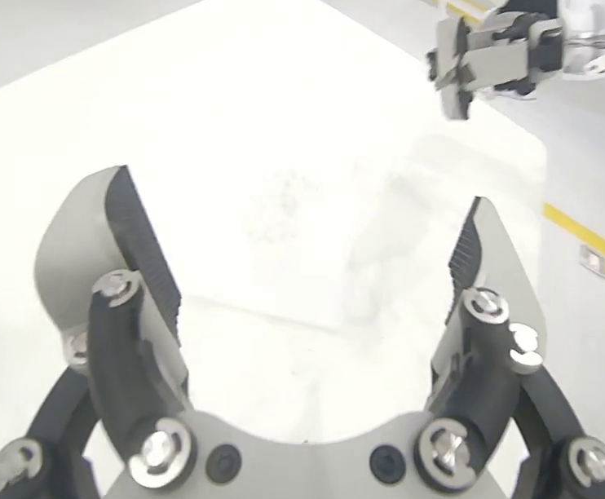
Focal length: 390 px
The real-world distance between pixel (568, 313) and pixel (221, 390) is approximately 146 centimetres.
Between pixel (294, 187) and pixel (568, 313), the one more in the foreground is pixel (294, 187).
From where the picture was taken, pixel (259, 24) is about 55 centimetres away.
Depth-wise, pixel (316, 421) exceeds pixel (483, 67) by 6 centimetres.
Pixel (221, 390) sits 30 centimetres from the camera.
Pixel (6, 161) sits 33 centimetres from the camera.
